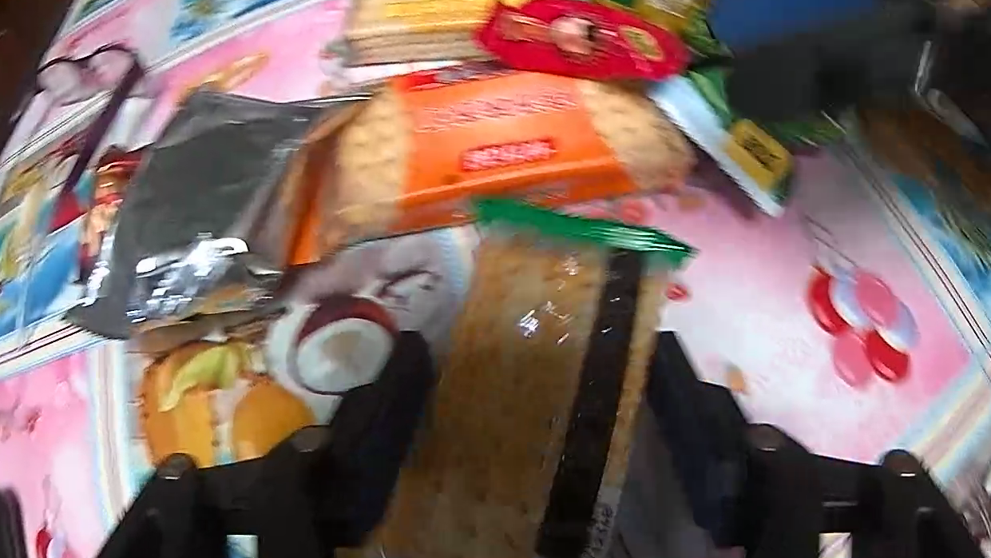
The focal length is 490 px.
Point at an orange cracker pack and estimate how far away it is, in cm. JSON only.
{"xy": [444, 138], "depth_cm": 14.1}
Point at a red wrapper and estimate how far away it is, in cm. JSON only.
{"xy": [550, 33], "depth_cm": 14.4}
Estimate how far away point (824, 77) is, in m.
0.077
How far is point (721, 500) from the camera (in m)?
0.067
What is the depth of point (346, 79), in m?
0.188
